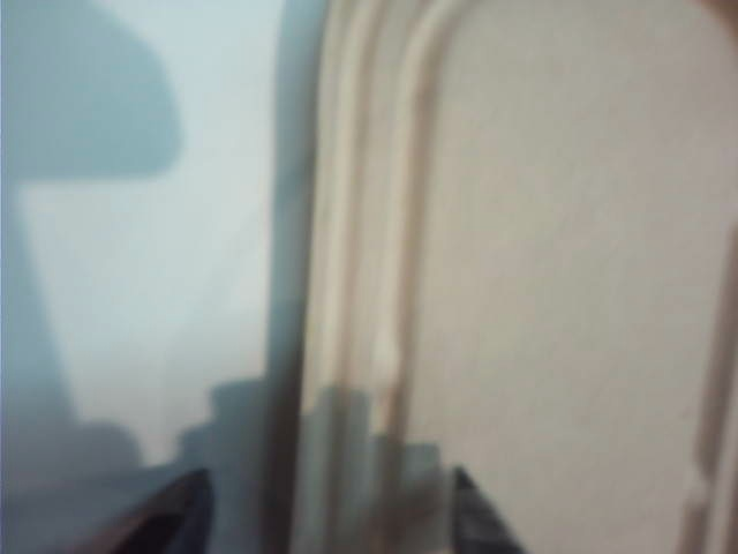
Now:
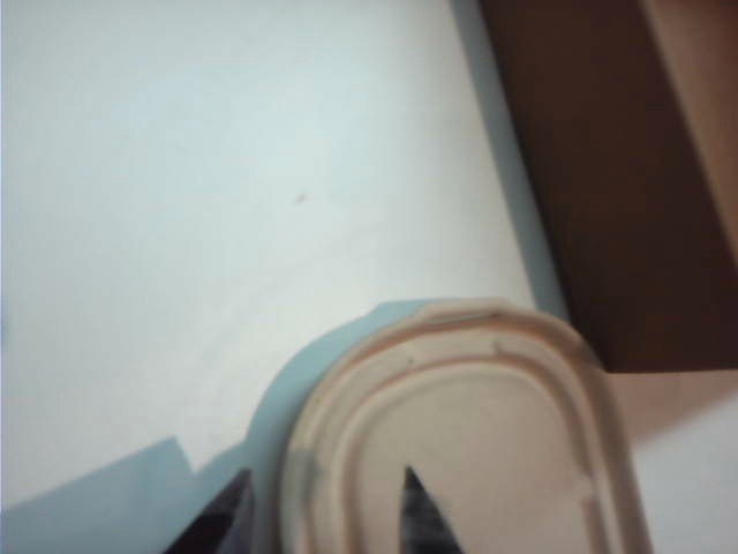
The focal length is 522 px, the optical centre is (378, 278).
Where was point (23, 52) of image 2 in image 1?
out of view
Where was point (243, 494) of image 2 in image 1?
on the gripper
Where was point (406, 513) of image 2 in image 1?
on the gripper
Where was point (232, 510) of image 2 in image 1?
on the gripper
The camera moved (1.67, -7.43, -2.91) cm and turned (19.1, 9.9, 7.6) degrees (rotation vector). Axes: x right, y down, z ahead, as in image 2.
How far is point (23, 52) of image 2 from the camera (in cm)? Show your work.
Same point in image 1: out of view, so can't triangulate
Estimated depth ~ 13.3 cm
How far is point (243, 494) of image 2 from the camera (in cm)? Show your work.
Same point in image 1: it moves with the camera, so can't triangulate
Estimated depth ~ 8.7 cm
